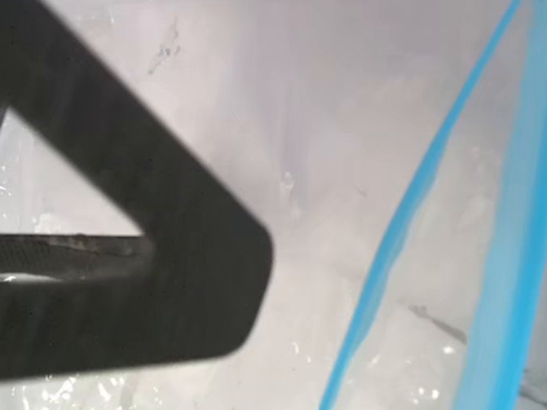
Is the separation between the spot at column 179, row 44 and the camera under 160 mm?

No.

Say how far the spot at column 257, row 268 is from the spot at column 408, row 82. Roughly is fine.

125 mm.

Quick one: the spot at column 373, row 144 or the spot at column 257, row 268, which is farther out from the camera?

The spot at column 373, row 144.

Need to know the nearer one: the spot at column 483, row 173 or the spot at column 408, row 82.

The spot at column 483, row 173.

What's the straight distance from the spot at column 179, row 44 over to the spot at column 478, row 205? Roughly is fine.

162 mm.

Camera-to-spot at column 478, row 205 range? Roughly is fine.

144 mm.

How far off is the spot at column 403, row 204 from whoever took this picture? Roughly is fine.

157 mm.

